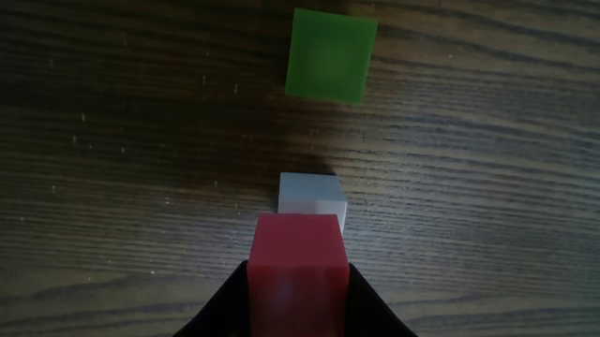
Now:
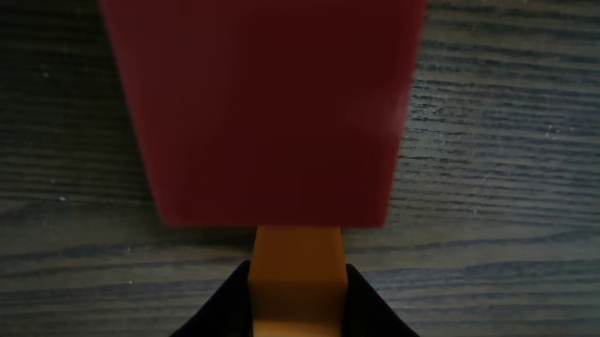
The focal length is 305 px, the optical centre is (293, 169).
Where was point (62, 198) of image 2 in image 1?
[152, 272]
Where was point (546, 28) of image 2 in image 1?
[434, 189]
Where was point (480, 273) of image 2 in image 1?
[420, 323]
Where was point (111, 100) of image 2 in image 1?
[200, 216]
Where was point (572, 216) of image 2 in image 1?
[468, 286]
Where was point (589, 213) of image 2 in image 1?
[477, 284]
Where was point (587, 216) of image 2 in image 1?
[476, 286]
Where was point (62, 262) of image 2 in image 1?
[138, 316]
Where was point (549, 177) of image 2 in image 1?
[451, 262]
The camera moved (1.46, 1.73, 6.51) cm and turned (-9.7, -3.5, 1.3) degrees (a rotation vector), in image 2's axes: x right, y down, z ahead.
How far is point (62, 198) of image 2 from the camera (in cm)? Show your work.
Same point in image 1: (152, 272)
Lens distortion: small
With the camera's turn undone = (152, 272) rotated by (9.7, 3.5, -1.3) degrees = (181, 218)
Disparity in x = 181 - 62 = 119 px
Pixels from centre = 181 - 293 = -112 px
Depth = (focal length × move right - pixels from centre × move ahead) / disparity = (305 × 1.46 - (-112) × 6.51) / 119 = (445.3 - (-729.12)) / 119 = 1174.42 / 119 = 9.9 cm
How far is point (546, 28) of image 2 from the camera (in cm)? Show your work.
Same point in image 1: (434, 189)
Lens distortion: small
With the camera's turn undone = (434, 189) rotated by (9.7, 3.5, -1.3) degrees = (458, 133)
Disparity in y = 133 - 28 = 105 px
Pixels from centre = 133 - 169 = -36 px
Depth = (focal length × move down - pixels from centre × move ahead) / disparity = (305 × 1.73 - (-36) × 6.51) / 105 = (527.65 - (-234.36)) / 105 = 762.01 / 105 = 7.3 cm
